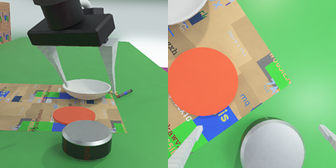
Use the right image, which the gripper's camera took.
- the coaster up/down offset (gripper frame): 1.0 cm up
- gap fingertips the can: 7.3 cm
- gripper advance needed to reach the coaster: 9.1 cm
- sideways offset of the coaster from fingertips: 7.5 cm left
